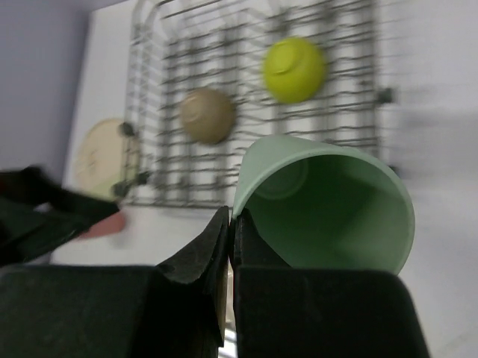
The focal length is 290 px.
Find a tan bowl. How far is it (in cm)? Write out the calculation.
Position in the image: (208, 115)
Edges: (188, 95), (228, 135)
Apparent size = sqrt((228 - 188)^2 + (135 - 95)^2) = 57 px
Real size: about 10.3 cm
Distance from the camera = focal length * real size / apparent size = 290 * 10.3 / 57 = 52.4 cm
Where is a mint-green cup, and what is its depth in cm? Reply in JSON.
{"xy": [327, 205], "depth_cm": 21.1}
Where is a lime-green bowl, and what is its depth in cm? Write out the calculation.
Position in the image: (294, 67)
Edges: (294, 37), (294, 102)
Apparent size = 102 - 37 = 65 px
Real size: about 10.0 cm
Distance from the camera = focal length * real size / apparent size = 290 * 10.0 / 65 = 44.6 cm
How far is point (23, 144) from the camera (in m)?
0.720
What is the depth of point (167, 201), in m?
0.610
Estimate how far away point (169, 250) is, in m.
0.593
